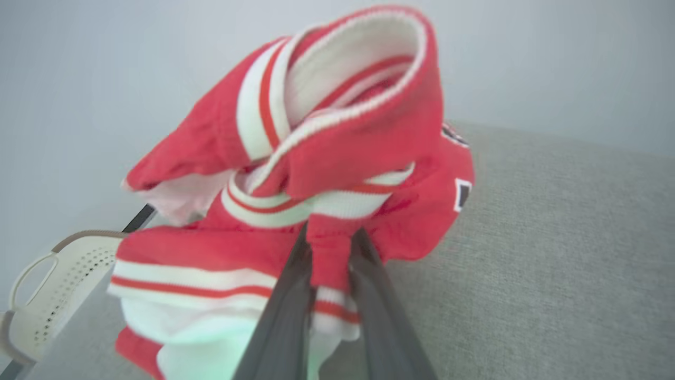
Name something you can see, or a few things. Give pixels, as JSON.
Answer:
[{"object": "garment", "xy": [337, 159]}, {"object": "white perforated basket", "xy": [37, 295]}]

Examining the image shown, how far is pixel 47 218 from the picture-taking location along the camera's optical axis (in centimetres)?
50.0

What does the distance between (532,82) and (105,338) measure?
0.52 meters

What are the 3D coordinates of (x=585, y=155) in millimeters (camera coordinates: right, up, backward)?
(232, 23, -236)

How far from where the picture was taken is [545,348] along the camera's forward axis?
140mm

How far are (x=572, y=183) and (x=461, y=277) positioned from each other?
13.8 cm

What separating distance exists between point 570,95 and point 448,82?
0.15m

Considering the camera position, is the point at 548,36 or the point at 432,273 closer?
the point at 432,273

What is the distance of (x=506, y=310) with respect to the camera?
155 mm

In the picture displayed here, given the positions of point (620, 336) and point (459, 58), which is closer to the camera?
point (620, 336)

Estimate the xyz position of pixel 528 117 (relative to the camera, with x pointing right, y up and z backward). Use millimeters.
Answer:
(276, 91, -371)

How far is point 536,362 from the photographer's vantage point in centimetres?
13.7

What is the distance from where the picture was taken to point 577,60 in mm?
298

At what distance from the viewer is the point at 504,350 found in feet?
0.47

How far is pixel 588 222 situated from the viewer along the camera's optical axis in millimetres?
187

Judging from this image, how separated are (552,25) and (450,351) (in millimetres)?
354

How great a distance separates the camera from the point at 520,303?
0.514 ft

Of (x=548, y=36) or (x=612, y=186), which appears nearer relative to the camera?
(x=612, y=186)
